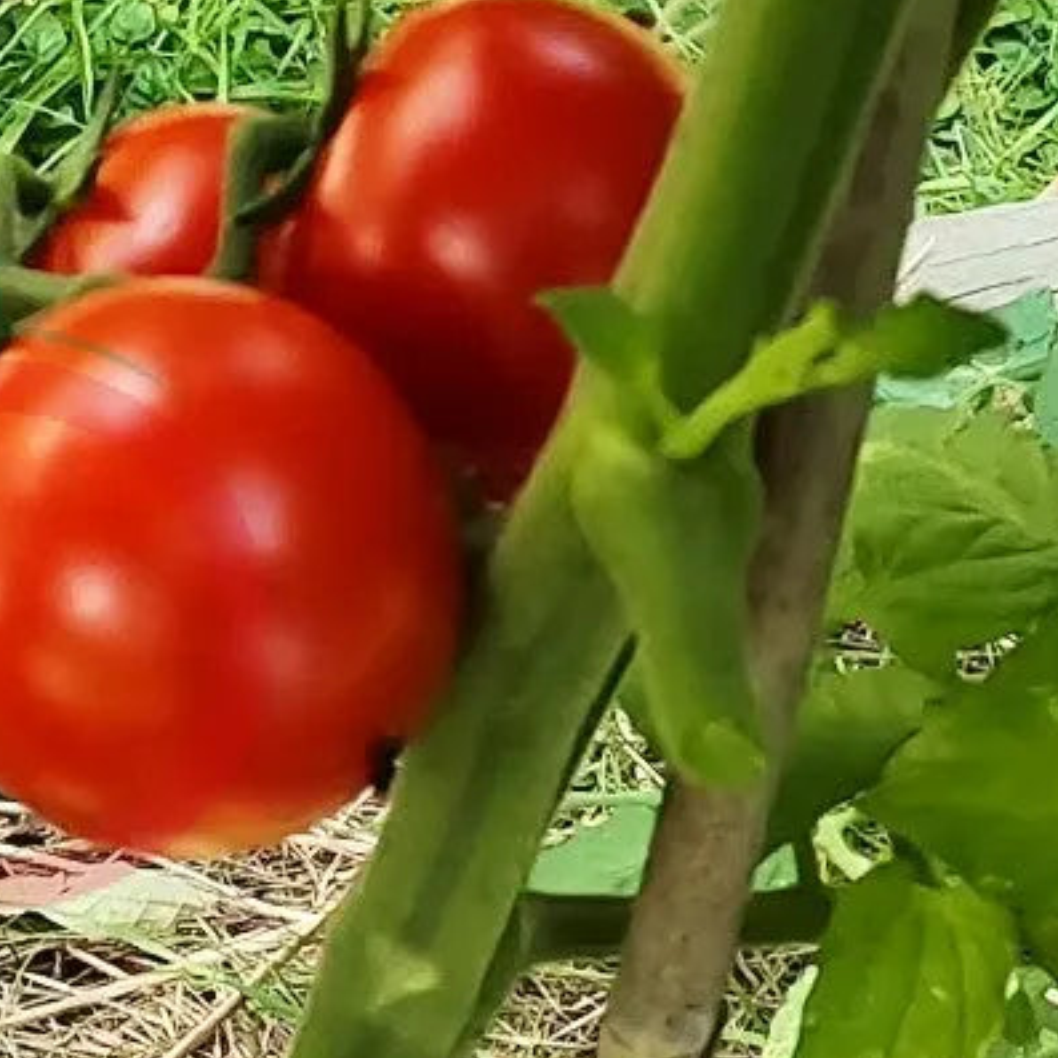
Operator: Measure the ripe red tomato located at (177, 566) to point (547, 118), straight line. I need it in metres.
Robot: 0.052 m
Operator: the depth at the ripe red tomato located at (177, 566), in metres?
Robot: 0.329 m
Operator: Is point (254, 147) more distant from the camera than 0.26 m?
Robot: yep
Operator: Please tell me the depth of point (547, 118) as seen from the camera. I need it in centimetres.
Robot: 34.5 cm
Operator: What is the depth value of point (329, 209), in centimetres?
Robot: 35.3 cm
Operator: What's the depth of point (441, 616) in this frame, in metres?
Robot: 0.341 m
